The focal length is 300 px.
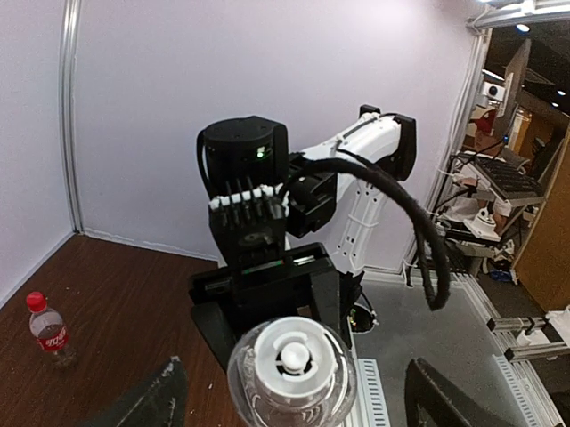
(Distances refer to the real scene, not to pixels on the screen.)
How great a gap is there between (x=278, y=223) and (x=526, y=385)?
2.504 ft

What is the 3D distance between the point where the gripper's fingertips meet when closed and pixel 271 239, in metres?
0.076

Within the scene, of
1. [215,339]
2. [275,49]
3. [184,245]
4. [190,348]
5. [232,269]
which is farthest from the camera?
[184,245]

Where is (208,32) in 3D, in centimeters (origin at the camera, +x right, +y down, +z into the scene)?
(-18.9, -42.9, 56.5)

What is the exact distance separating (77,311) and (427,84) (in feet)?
3.076

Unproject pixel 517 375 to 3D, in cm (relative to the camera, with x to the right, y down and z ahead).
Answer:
(54.2, 36.9, 51.7)

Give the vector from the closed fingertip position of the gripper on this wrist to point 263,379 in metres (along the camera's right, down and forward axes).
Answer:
(-0.011, 0.000, -0.001)

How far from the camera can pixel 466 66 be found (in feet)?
1.899

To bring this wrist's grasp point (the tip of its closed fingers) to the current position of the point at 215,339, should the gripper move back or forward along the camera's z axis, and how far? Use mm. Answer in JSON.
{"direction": "forward", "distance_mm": 71}

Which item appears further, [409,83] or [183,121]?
[183,121]

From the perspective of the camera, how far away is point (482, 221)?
1172 mm

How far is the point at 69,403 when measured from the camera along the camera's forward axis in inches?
13.17

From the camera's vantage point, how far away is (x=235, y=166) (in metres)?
0.216

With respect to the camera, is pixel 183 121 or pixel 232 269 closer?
pixel 232 269

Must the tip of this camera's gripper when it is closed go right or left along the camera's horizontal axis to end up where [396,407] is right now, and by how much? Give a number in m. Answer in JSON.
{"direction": "right", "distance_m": 0.187}

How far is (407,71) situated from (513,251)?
2.955 metres

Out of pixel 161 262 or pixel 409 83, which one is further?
pixel 161 262

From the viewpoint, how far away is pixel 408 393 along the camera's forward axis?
0.088m

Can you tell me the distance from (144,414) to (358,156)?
351 millimetres

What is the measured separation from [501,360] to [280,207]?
753 mm

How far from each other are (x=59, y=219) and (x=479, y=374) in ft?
3.799

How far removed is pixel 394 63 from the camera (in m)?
0.591

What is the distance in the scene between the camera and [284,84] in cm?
62.1

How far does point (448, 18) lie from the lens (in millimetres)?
528

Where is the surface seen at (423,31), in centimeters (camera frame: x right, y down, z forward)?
(30.1, -44.1, 55.0)

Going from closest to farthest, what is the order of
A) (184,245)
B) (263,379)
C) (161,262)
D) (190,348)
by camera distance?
(263,379), (190,348), (161,262), (184,245)

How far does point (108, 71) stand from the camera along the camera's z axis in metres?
0.593
